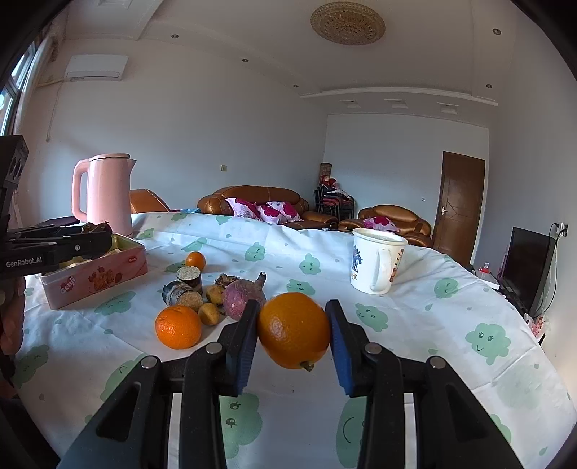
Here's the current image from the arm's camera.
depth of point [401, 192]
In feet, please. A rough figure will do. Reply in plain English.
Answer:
The depth of point [401, 192] is 12 ft.
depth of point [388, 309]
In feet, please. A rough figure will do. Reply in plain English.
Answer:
The depth of point [388, 309] is 1 ft.
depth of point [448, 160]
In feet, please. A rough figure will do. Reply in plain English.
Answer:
The depth of point [448, 160] is 10 ft.
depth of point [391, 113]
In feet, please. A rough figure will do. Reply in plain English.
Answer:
The depth of point [391, 113] is 12 ft.
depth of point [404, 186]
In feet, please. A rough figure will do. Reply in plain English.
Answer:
The depth of point [404, 186] is 12 ft.
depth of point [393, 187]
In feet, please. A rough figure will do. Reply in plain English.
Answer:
The depth of point [393, 187] is 13 ft.
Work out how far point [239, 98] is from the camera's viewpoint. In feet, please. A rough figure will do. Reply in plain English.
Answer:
Looking through the camera, point [239, 98] is about 9 ft away.
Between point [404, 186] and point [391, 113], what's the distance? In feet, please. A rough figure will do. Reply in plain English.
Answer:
Measured in 3D, the distance from point [404, 186] to point [391, 113] is 5 ft.
